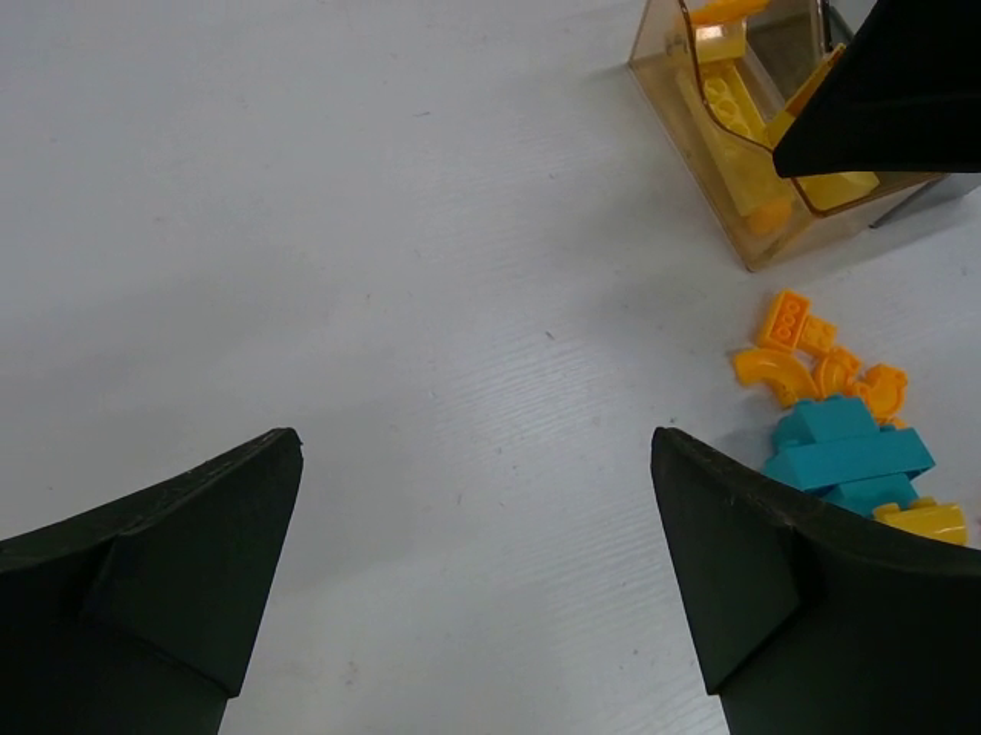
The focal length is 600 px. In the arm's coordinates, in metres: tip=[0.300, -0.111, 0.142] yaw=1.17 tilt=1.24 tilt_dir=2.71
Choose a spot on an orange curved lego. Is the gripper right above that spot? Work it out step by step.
Orange curved lego: at (839, 366)
Going straight down, the gripper lands at: (463, 510)
Gap right in the image ≈ 0.189 m
Gap up in the image ≈ 0.070 m
Image right, in the arm's axes = (cos(yaw), sin(yaw)) = (cos(1.17), sin(1.17)) = (0.390, 0.921)
Image up, in the arm's axes = (-sin(yaw), cos(yaw)) = (-0.921, 0.390)
Move = gap right * image right + gap up * image up = 0.189 * (0.390, 0.921) + 0.070 * (-0.921, 0.390) = (0.009, 0.201) m
Target = tip + move = (0.300, -0.111) + (0.009, 0.201) = (0.309, 0.090) m
Length of the move = sqrt(0.009^2 + 0.201^2) = 0.201 m
Lined up (within 0.02 m)? 0.201 >= 0.02, so no
